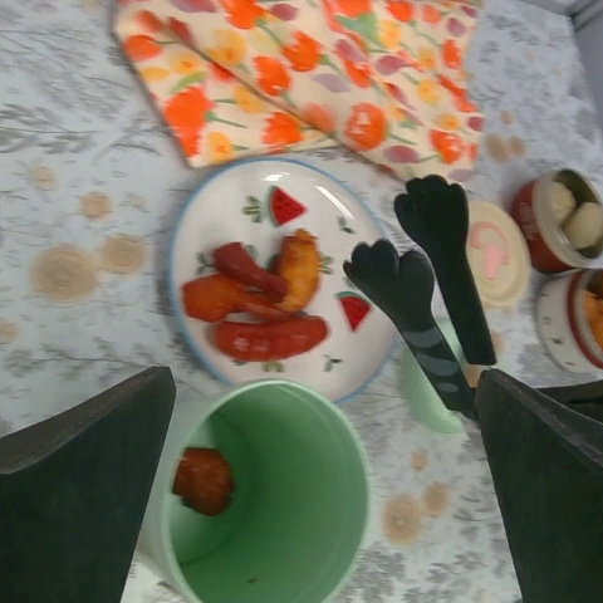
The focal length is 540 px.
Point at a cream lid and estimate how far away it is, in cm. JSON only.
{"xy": [498, 256], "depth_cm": 56.8}
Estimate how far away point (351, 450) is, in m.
0.27
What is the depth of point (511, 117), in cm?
67.1
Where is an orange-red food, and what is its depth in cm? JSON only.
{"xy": [250, 342], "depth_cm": 38.3}
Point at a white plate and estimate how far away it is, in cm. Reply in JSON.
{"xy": [225, 214], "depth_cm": 42.2}
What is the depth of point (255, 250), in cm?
43.0
